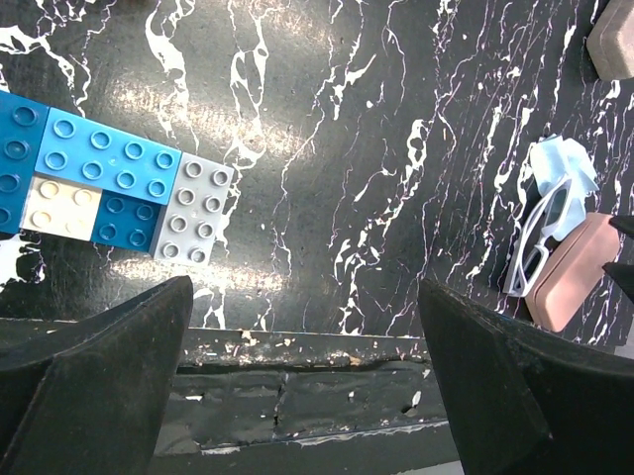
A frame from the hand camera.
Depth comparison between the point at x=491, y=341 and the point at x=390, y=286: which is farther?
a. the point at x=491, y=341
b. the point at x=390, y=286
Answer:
b
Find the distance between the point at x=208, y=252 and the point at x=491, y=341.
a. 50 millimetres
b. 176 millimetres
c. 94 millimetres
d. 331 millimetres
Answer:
b
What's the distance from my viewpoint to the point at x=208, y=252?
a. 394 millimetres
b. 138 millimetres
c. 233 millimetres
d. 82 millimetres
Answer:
c
